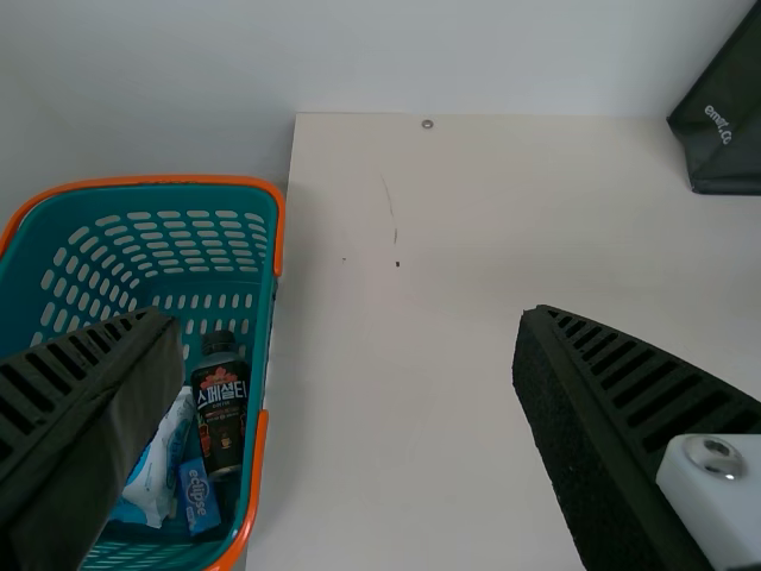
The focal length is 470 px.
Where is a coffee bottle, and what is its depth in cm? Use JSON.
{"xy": [222, 411], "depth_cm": 49.9}
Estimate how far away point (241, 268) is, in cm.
62.2
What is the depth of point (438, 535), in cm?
38.6
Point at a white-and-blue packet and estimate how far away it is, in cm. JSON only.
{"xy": [152, 481], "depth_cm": 48.4}
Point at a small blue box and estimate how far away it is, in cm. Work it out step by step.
Pixel: (197, 497)
Edges: (183, 463), (207, 529)
Span in the image = sqrt((207 - 183)**2 + (529 - 463)**2) = 70 px
Actual span ~ 7.5 cm
Distance from the camera = focal length * actual span / span in the image = 470 * 7.5 / 70 = 50.4 cm
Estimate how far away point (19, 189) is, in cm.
55.1
